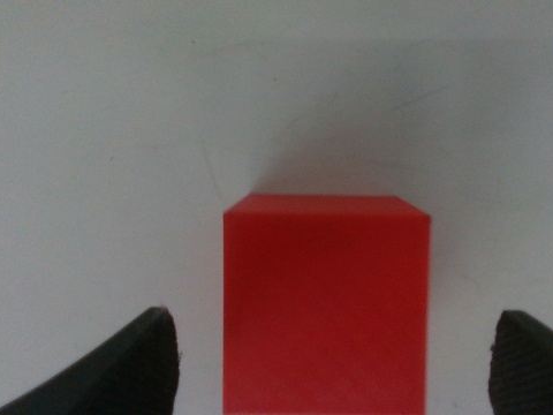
The camera sees the surface at x=273, y=75 at a depth of 6.5 in.
The camera sees the surface at x=395, y=253 at a depth of 5.1 in.
The camera sees the surface at x=0, y=110 at a depth of 6.7 in.
